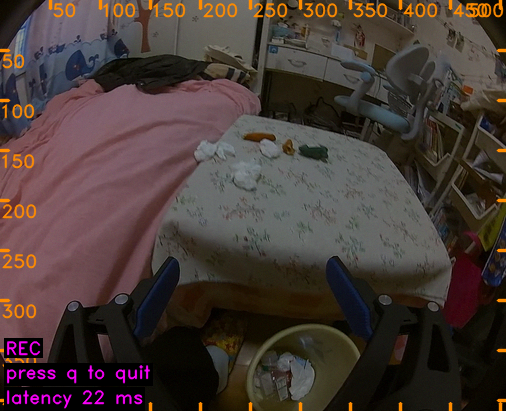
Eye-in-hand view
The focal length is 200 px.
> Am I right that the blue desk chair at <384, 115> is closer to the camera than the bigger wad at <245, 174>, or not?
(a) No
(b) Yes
a
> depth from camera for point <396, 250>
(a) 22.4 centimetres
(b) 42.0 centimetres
a
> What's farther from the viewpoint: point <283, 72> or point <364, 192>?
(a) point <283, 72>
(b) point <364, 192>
a
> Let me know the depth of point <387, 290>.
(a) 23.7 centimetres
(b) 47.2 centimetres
a
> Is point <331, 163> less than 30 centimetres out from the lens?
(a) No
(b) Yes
a
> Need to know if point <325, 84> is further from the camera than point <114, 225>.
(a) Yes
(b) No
a
